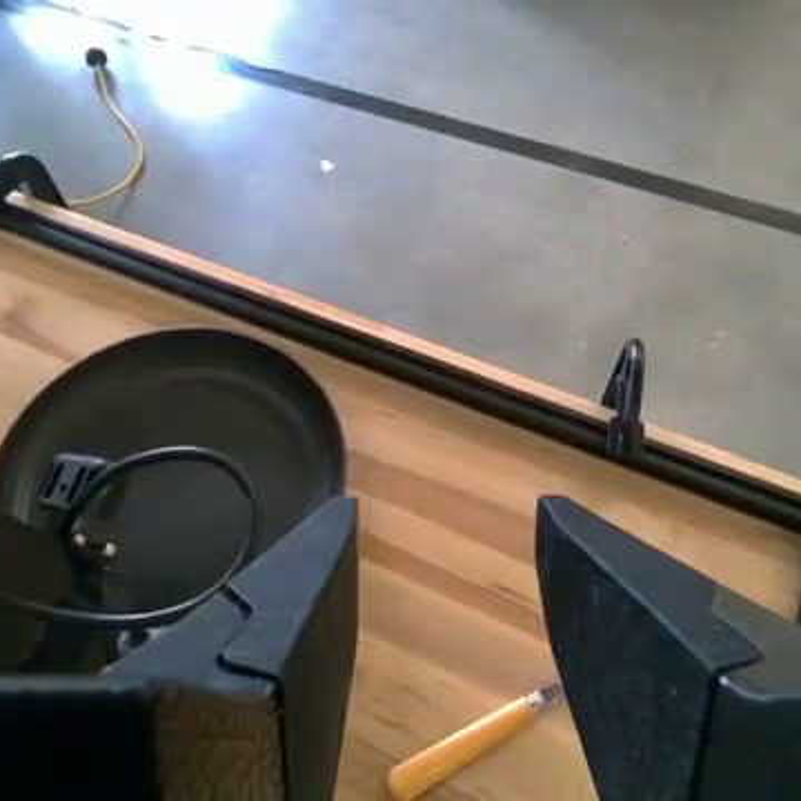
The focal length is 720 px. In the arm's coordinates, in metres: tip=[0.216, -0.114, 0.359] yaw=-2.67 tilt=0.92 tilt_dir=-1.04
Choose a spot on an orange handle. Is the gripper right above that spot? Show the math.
Orange handle: pixel (434, 764)
Where the gripper would land: (452, 770)
Gap right in the image ≈ -0.011 m
Gap up in the image ≈ 0.003 m
Image right, in the arm's axes = (cos(yaw), sin(yaw)) = (cos(-2.67), sin(-2.67)) = (-0.891, -0.454)
Image up, in the arm's axes = (-sin(yaw), cos(yaw)) = (0.454, -0.891)
Move = gap right * image right + gap up * image up = -0.011 * (-0.891, -0.454) + 0.003 * (0.454, -0.891) = (0.011, 0.002) m
Goal = tip + move = (0.216, -0.114) + (0.011, 0.002) = (0.227, -0.112) m
Length of the move = sqrt(0.011^2 + 0.002^2) = 0.011 m
Lined up (within 0.02 m)? 0.011 < 0.02, so yes
